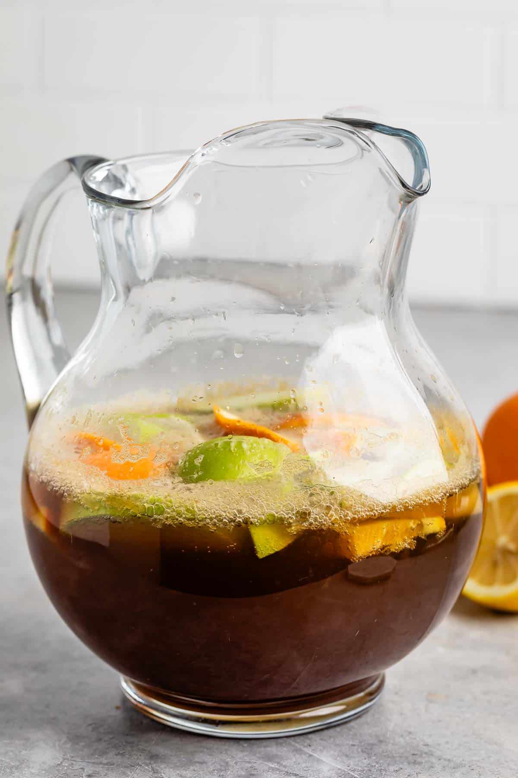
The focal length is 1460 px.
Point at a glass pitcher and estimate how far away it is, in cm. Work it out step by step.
Location: (245, 425)
Edges: (232, 131), (264, 733)
Apparent size = √((264 − 232)² + (733 − 131)²) = 603 px
Real size ≈ 22.1 cm
Distance from the camera = focal length × real size / apparent size = 1460 × 22.1 / 603 = 53.5 cm
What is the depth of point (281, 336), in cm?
54.2
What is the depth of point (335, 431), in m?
0.526
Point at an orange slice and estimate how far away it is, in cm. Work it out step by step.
Location: (386, 535)
Edges: (339, 546), (445, 522)
Apparent size = √((445 − 339)² + (546 − 522)²) = 109 px
Real size ≈ 3.9 cm
Distance from the camera = focal length × real size / apparent size = 1460 × 3.9 / 109 = 52.2 cm
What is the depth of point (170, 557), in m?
0.510
